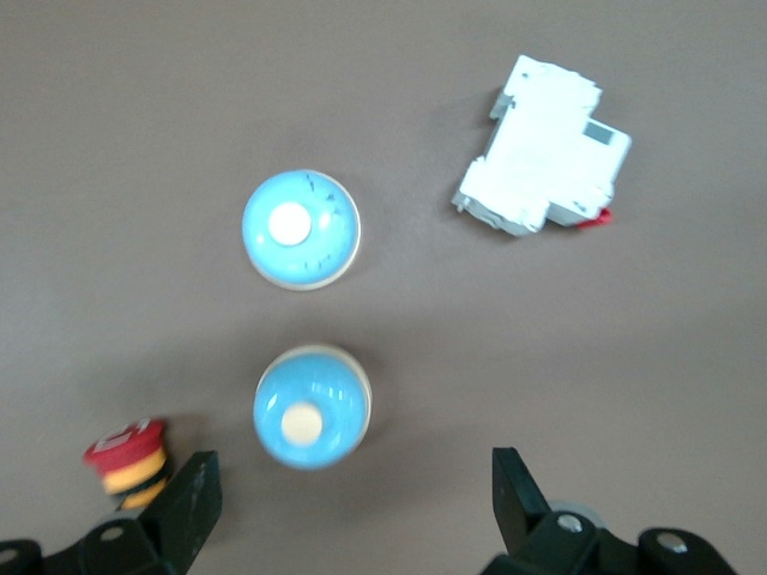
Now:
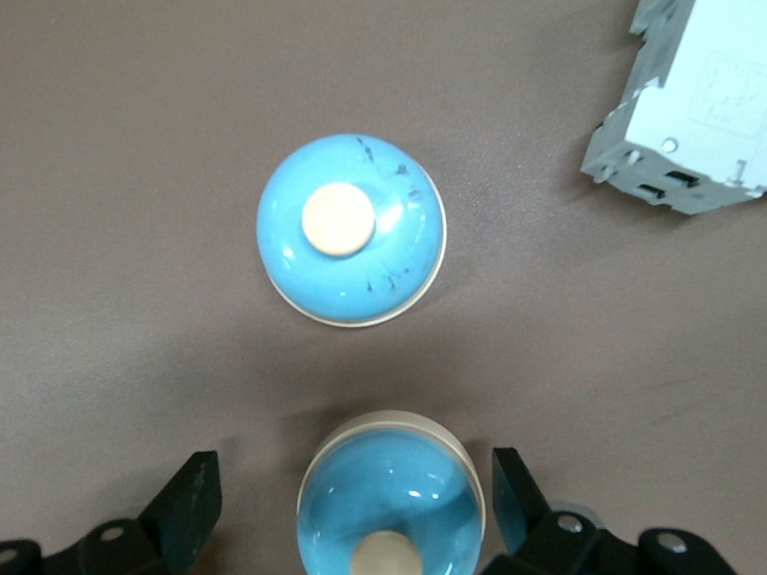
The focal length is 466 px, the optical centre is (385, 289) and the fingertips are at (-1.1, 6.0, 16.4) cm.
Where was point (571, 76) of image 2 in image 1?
[451, 141]
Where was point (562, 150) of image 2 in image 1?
[441, 188]
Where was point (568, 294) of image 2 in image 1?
[436, 279]
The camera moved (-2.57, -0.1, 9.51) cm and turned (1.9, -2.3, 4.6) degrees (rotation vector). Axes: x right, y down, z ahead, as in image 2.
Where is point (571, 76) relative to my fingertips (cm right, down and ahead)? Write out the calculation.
Match in image 1: (451, 141)
Lens distortion: small
Without the rotation = (451, 141) rotated by (-1.9, 2.3, -4.6) degrees = (458, 151)
Disparity in x = 458 - 571 = -113 px
Pixels from centre = 458 - 385 = 73 px
Depth = (focal length * move right - pixels from centre * move ahead) / disparity = (466 * (-2.57) - 73 * 9.51) / (-113) = (-1197.62 - 694.23) / (-113) = -1891.85 / (-113) = 16.7 cm
Right of the camera = (x - centre x) * depth / focal length = (571 - 385) * 16.7 / 466 = 6.7 cm
Down from the camera = (y - centre y) * depth / focal length = (76 - 289) * 16.7 / 466 = -7.6 cm
From the fingertips = (right, down, depth) - fingertips = (6.7, -7.6, 16.7) - (-1.1, 6.0, 16.4) = (7.8, -13.6, 0.3) cm
If I closed now, would that point be between the fingertips? no
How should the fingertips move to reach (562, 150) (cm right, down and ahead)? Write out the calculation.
Match in image 1: (441, 188)
Lens distortion: small
Without the rotation = (441, 188) rotated by (-1.9, 2.3, -4.6) degrees = (452, 199)
Disparity in x = 452 - 562 = -110 px
Pixels from centre = 452 - 385 = 67 px
Depth = (focal length * move right - pixels from centre * move ahead) / disparity = (466 * (-2.57) - 67 * 9.51) / (-110) = (-1197.62 - 637.17) / (-110) = -1834.79 / (-110) = 16.7 cm
Right of the camera = (x - centre x) * depth / focal length = (562 - 385) * 16.7 / 466 = 6.3 cm
Down from the camera = (y - centre y) * depth / focal length = (150 - 289) * 16.7 / 466 = -5.0 cm
From the fingertips = (right, down, depth) - fingertips = (6.3, -5.0, 16.7) - (-1.1, 6.0, 16.4) = (7.4, -11.0, 0.3) cm
If I closed now, would that point be between the fingertips? no
